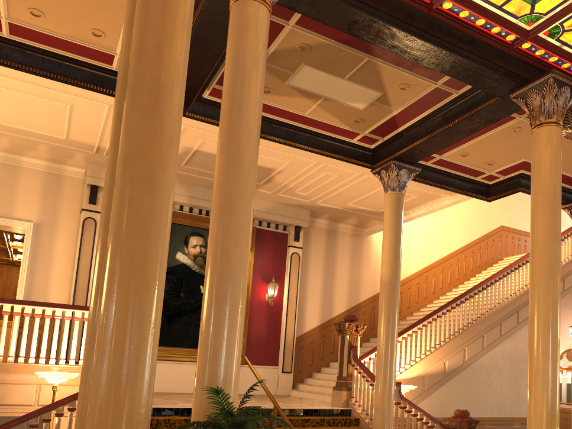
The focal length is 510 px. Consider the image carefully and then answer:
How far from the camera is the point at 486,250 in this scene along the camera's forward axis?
55.2 feet

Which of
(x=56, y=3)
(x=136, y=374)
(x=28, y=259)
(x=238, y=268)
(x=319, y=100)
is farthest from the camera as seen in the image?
(x=28, y=259)

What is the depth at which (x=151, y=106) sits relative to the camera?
3.33m

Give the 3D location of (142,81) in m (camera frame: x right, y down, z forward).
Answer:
(-0.86, -0.77, 3.37)

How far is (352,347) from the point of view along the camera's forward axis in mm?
9481

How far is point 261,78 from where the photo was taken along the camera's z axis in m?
4.72

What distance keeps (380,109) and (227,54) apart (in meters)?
3.90

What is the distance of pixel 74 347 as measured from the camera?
7657mm

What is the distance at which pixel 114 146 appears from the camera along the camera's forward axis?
4092 millimetres

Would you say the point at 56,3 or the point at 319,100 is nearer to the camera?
the point at 56,3

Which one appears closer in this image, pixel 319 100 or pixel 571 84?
pixel 571 84

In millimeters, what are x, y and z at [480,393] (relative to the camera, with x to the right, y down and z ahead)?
(4393, 3942, 10716)

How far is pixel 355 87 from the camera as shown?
7654 millimetres

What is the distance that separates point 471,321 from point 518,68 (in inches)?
273

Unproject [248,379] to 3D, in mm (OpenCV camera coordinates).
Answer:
(-894, 3999, 12189)

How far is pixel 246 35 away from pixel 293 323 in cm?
926

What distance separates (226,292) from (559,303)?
4083 millimetres

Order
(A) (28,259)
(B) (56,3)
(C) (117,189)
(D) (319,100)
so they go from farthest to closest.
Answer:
(A) (28,259) → (D) (319,100) → (B) (56,3) → (C) (117,189)

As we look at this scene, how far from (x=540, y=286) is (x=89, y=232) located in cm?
919

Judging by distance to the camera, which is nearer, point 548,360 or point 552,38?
point 548,360

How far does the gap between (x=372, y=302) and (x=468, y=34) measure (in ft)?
31.1

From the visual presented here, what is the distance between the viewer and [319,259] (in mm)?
14097

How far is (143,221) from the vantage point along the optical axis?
313 cm
